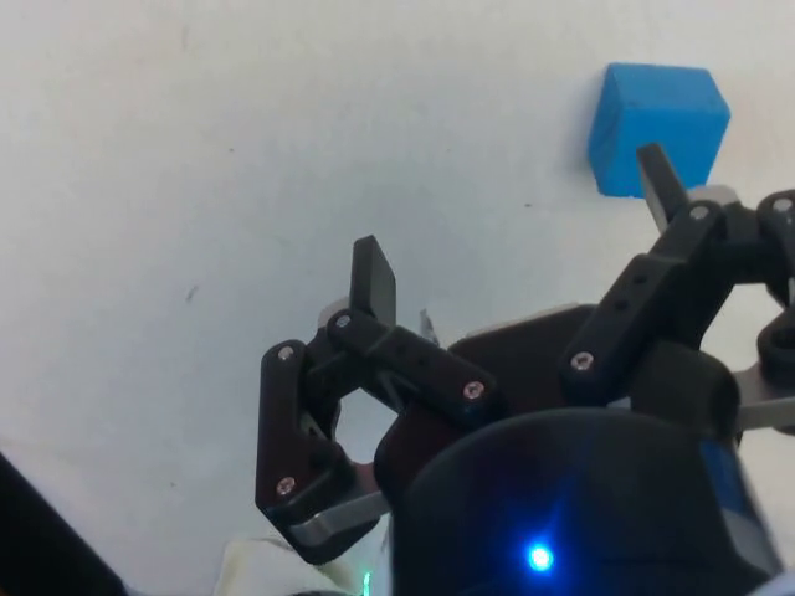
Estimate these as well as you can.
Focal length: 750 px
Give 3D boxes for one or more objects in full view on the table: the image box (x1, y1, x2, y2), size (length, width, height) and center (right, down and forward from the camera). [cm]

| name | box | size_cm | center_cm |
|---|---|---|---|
| blue cube | [588, 63, 730, 197] | [5.0, 4.7, 5.4] | [12.2, -8.5, 36.7] |

